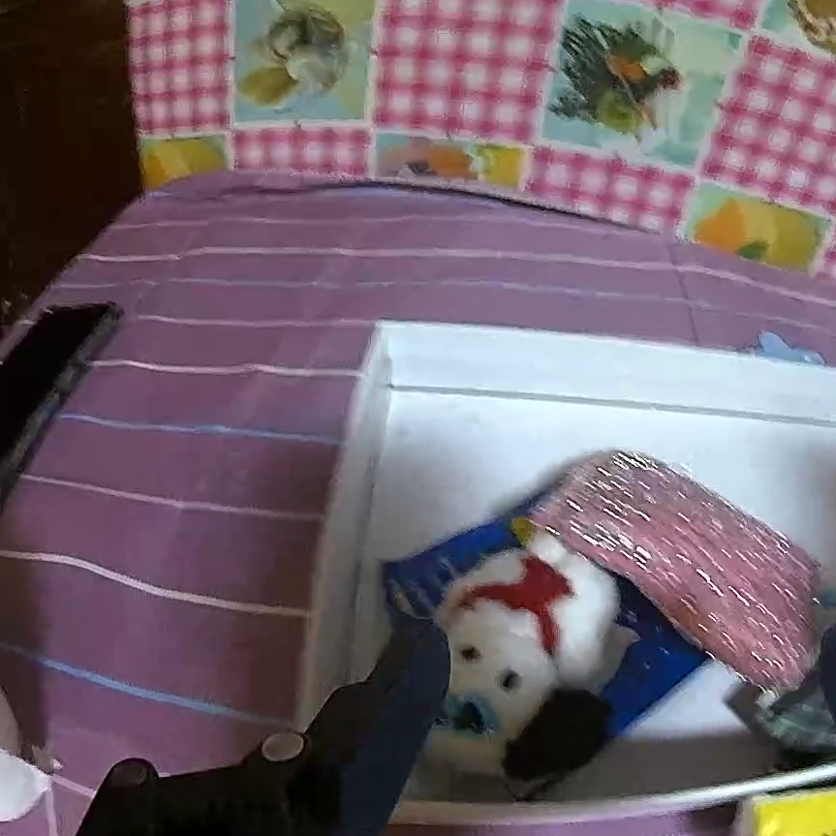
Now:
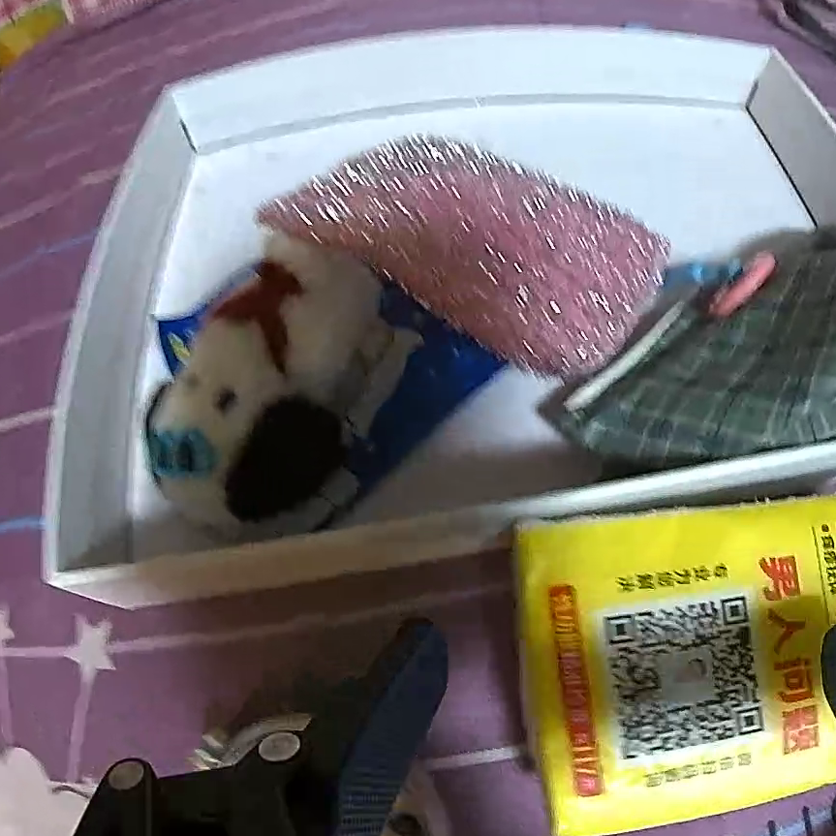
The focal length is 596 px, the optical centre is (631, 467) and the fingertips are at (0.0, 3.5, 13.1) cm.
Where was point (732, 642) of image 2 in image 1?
out of view
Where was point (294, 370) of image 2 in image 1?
[565, 662]
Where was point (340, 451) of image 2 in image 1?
[602, 734]
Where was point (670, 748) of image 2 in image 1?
out of view
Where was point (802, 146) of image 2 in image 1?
out of view
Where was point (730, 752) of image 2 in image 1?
out of view
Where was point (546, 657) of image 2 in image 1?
out of view
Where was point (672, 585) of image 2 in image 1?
out of view
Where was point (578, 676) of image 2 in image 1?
out of view
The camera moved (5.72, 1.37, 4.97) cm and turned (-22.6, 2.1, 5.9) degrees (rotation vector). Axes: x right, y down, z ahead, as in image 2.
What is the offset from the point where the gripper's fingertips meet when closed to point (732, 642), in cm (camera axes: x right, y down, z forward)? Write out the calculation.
Same point in image 1: out of view, so can't triangulate
Depth by eye ≈ 11.7 cm
Right of the camera ≈ 2.1 cm
Down from the camera ≈ 3.6 cm
From the fingertips = (right, down, depth) - fingertips = (2.1, 3.6, 11.7) - (0.0, 3.5, 13.1) = (2.1, 0.1, -1.4) cm
Between the fingers? maybe
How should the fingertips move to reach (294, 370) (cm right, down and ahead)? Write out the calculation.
Same point in image 1: (565, 662)
Lens distortion: too large to triangulate
Depth by eye ≈ 12.3 cm
Right of the camera ≈ -8.0 cm
Down from the camera ≈ -2.3 cm
From the fingertips = (right, down, depth) - fingertips = (-8.0, -2.3, 12.3) - (0.0, 3.5, 13.1) = (-8.0, -5.8, -0.8) cm
Between the fingers? no
